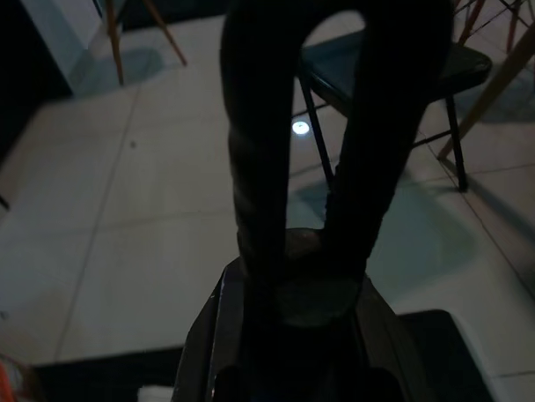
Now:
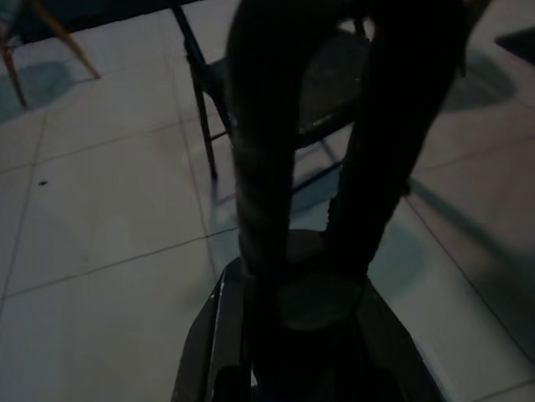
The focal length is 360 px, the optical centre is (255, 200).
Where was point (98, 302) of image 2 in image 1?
[171, 245]
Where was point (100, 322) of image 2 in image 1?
[171, 260]
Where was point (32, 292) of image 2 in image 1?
[118, 229]
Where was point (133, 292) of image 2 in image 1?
[201, 241]
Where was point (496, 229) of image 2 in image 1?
out of view
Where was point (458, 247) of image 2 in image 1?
[509, 243]
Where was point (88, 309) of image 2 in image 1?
[162, 249]
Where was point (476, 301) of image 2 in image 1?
[522, 292]
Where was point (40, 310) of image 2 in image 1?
[123, 245]
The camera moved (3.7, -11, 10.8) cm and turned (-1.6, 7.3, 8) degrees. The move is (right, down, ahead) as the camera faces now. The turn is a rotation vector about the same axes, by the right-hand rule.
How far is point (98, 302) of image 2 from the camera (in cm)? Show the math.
In image 1: (171, 245)
Lens distortion: small
Corrected for the turn = (171, 245) rotated by (1.6, -7.3, -8) degrees = (128, 251)
Disparity in y = 251 − 302 = -51 px
Pixels from centre = 251 − 200 = 51 px
Depth = (focal length × move down − pixels from centre × move ahead) / disparity = (360 × (-11) − 51 × 10.8) / (-51) = (-3960 − 550.8) / (-51) = -4510.8 / (-51) = 88.4 cm
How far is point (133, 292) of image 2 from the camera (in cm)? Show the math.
In image 1: (201, 241)
Lens distortion: small
Corrected for the turn = (201, 241) rotated by (1.6, -7.3, -8) degrees = (159, 242)
Disparity in y = 242 − 292 = -50 px
Pixels from centre = 242 − 200 = 42 px
Depth = (focal length × move down − pixels from centre × move ahead) / disparity = (360 × (-11) − 42 × 10.8) / (-50) = (-3960 − 453.6) / (-50) = -4413.6 / (-50) = 88.3 cm
